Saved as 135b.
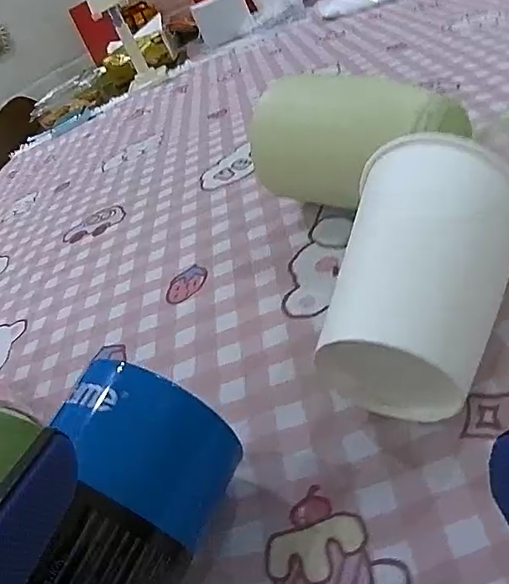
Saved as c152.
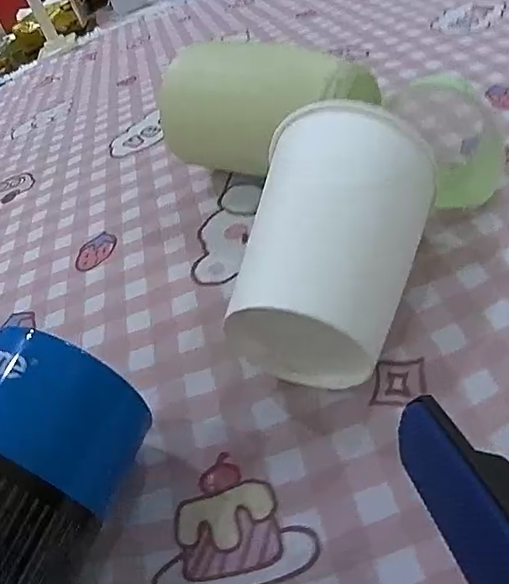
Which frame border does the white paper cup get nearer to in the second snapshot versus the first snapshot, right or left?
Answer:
left
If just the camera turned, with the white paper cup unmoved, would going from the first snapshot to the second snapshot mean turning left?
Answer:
no
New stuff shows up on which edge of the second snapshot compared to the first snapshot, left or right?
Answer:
right
